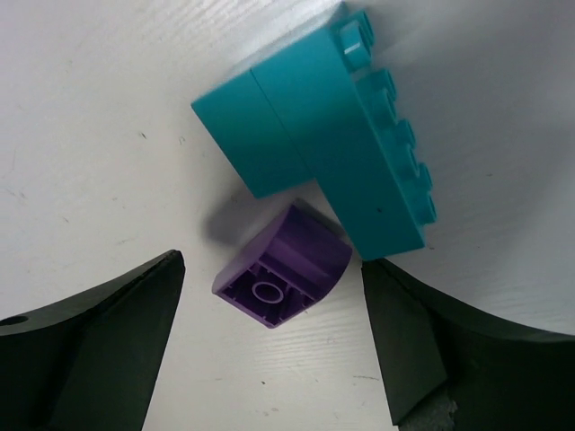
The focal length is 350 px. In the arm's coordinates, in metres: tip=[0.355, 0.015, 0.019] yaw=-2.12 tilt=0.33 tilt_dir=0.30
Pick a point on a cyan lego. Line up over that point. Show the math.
Cyan lego: at (334, 130)
Where the gripper would land: (272, 260)
Offset right in the image ≈ 0.023 m
Offset up in the image ≈ 0.072 m
Image right, in the arm's axes = (cos(yaw), sin(yaw)) = (cos(-2.12), sin(-2.12)) = (-0.522, -0.853)
Image up, in the arm's axes = (-sin(yaw), cos(yaw)) = (0.853, -0.522)
Move = offset right · image right + offset up · image up = 0.023 · (-0.522, -0.853) + 0.072 · (0.853, -0.522) = (0.049, -0.057) m
New position = tip + move = (0.355, 0.015) + (0.049, -0.057) = (0.404, -0.042) m
Distance to move = √(0.049² + (-0.057)²) = 0.075 m
Lined up before the move (within 0.02 m)? 0.075 ≥ 0.02, so no
